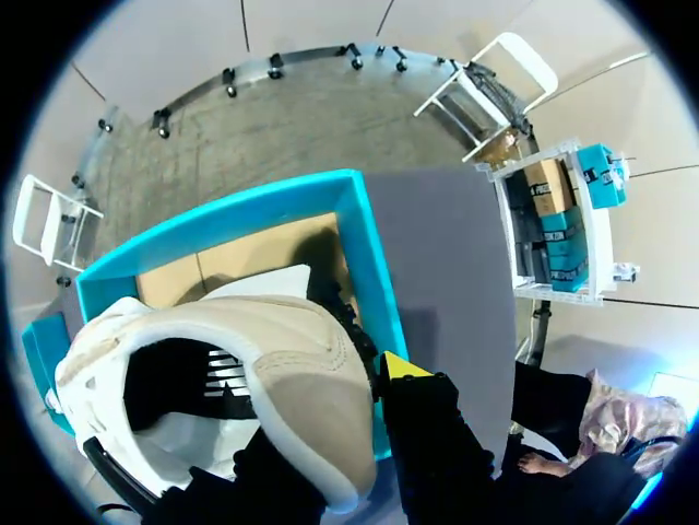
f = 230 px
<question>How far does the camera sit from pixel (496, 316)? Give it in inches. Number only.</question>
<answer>15.6</answer>
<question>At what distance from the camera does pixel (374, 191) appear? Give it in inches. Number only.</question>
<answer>13.1</answer>
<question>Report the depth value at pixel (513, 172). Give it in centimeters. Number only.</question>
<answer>108.3</answer>
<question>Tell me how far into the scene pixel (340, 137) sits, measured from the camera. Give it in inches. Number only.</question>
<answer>42.4</answer>
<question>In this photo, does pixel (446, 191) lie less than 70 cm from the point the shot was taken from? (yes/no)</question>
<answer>Yes.</answer>
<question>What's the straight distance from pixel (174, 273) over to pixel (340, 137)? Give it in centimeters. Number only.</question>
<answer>109.5</answer>
